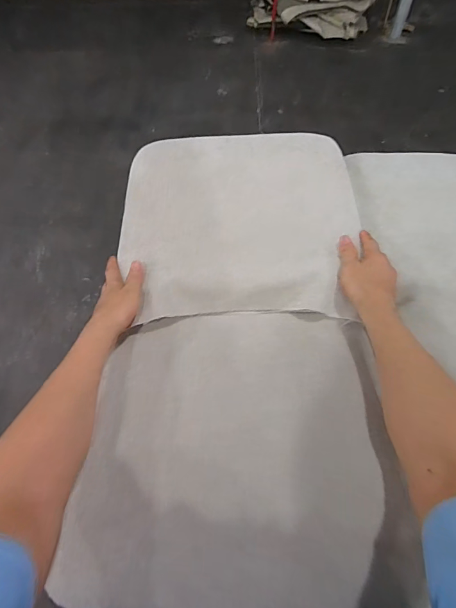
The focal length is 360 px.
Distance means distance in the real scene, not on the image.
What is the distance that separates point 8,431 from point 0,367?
1595 mm

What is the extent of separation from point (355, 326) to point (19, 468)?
482mm

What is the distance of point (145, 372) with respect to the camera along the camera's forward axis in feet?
1.806

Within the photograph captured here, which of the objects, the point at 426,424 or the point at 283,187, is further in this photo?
the point at 283,187

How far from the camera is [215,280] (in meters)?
0.601

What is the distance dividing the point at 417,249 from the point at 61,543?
0.699 m

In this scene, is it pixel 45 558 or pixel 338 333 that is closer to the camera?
pixel 45 558

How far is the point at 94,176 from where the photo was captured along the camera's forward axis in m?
2.432

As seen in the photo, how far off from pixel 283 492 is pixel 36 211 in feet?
7.961

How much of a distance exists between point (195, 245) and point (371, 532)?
1.495 feet

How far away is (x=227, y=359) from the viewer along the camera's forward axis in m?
0.557

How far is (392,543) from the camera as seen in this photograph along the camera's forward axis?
411mm

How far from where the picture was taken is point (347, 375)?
1.771 feet

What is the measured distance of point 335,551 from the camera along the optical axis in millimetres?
413

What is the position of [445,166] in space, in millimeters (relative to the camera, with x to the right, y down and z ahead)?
(478, -306, 814)

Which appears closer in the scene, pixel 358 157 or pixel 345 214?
pixel 345 214

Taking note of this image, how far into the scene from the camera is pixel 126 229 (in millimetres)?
662

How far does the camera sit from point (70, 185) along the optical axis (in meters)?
2.422

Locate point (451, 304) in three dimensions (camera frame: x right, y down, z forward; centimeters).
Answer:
(36.5, -0.1, 62.1)

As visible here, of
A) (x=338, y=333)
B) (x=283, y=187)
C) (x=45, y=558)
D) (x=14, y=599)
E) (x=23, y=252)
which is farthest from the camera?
(x=23, y=252)

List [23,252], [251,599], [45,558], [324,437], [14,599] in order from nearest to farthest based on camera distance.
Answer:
[14,599] < [45,558] < [251,599] < [324,437] < [23,252]

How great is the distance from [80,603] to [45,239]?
214.9cm

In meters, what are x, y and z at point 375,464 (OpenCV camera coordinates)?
(0.178, 0.193, 0.465)
